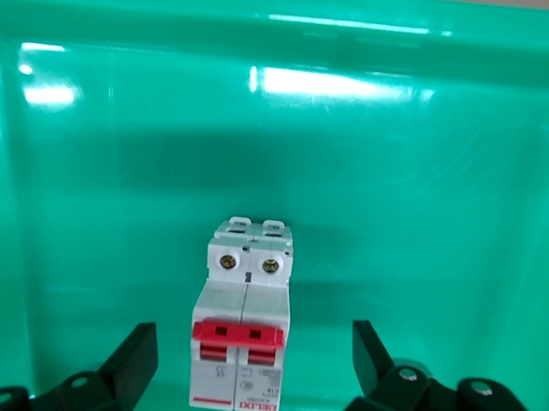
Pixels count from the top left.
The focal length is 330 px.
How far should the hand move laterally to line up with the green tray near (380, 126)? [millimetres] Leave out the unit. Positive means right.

62

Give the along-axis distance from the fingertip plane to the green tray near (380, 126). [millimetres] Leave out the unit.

11

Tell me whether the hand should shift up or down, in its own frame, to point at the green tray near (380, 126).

up

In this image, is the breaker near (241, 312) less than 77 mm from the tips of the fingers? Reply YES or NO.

YES

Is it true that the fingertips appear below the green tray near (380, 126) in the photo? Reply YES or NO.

YES

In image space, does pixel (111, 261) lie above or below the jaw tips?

above

